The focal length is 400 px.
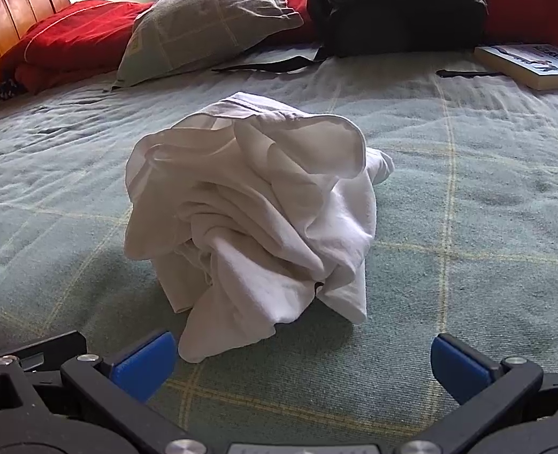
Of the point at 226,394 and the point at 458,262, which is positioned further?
the point at 458,262

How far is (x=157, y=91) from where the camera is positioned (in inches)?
29.14

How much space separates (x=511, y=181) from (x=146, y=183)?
0.344 metres

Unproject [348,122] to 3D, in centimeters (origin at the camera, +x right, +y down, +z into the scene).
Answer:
(4.3, -6.6, 24.5)

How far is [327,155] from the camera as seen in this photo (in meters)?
0.249

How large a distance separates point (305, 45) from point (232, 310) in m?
0.730

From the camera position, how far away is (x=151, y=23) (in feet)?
2.715

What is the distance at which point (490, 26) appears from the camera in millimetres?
721

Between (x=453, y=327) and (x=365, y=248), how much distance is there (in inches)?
3.31

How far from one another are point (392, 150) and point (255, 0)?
0.577 m

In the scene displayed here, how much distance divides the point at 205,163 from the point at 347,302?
131 mm

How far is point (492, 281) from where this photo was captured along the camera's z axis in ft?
0.876

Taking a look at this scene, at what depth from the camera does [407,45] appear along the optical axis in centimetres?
68.5

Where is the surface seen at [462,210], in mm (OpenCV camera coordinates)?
(163, -16, 329)

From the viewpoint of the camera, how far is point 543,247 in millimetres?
282

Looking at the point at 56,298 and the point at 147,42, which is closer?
the point at 56,298

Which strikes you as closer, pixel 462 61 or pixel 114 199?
pixel 114 199

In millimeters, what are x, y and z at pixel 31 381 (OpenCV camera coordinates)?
(-60, 36, 78)

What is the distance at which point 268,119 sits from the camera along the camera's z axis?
0.800 ft

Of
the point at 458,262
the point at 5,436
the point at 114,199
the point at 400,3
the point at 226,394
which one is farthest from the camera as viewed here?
the point at 400,3

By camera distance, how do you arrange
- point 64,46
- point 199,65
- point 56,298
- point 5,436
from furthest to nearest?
point 64,46, point 199,65, point 56,298, point 5,436

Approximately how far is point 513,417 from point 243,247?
178mm

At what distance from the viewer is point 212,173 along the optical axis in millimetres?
253
